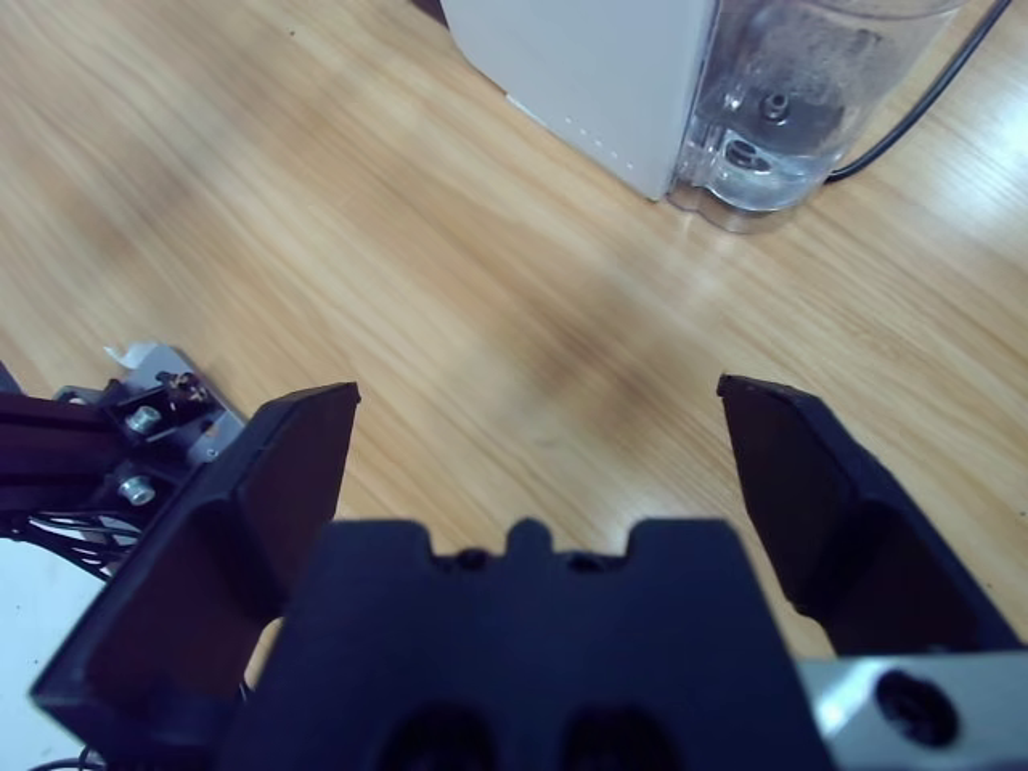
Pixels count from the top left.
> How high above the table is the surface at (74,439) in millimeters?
69mm
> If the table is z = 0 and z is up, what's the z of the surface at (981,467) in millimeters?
0mm
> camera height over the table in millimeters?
274mm
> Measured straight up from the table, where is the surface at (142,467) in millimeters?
39mm
